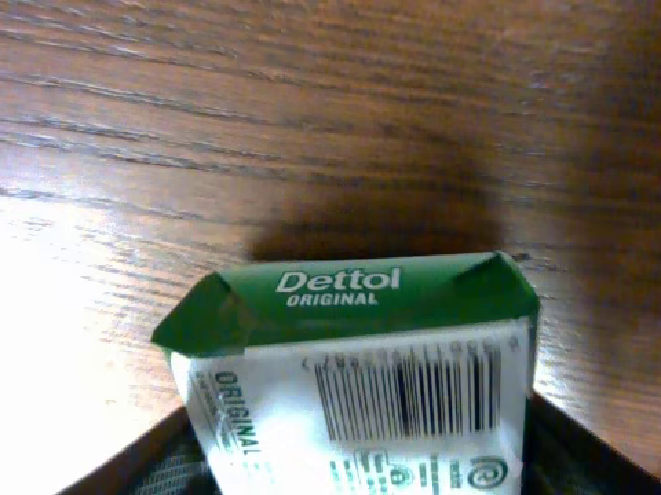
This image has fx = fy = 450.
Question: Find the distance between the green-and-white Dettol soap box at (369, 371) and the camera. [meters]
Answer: The camera is 0.063 meters from the green-and-white Dettol soap box at (369, 371).

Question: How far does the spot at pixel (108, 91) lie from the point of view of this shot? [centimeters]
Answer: The spot at pixel (108, 91) sits about 8.2 centimeters away.

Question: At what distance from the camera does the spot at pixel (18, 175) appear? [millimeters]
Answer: Approximately 91 millimeters.

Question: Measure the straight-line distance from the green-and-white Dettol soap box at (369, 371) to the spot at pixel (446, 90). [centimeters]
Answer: They're about 4.8 centimeters apart.

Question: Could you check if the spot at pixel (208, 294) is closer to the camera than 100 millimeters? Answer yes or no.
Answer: yes

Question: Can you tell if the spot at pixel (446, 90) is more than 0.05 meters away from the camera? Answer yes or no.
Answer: yes

